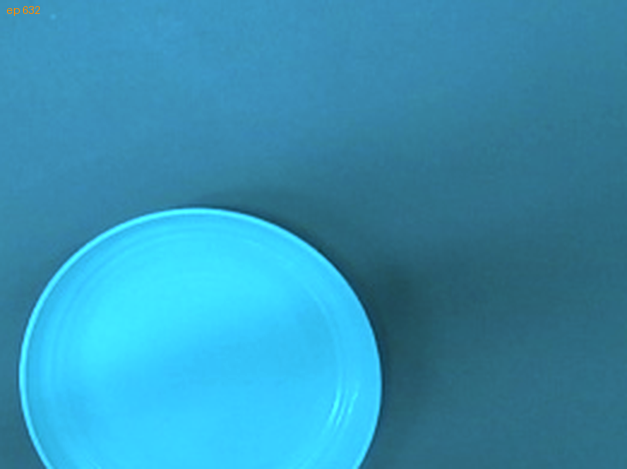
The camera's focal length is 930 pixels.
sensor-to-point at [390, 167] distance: 51.1 centimetres
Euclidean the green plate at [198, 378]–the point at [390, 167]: 15.7 centimetres
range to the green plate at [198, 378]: 51.8 centimetres
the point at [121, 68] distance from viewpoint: 49.3 centimetres
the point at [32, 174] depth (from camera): 49.9 centimetres
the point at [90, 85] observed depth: 49.3 centimetres
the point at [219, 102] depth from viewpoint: 49.9 centimetres
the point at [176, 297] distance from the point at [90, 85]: 12.4 centimetres
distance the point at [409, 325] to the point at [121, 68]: 21.2 centimetres
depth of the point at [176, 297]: 50.9 centimetres
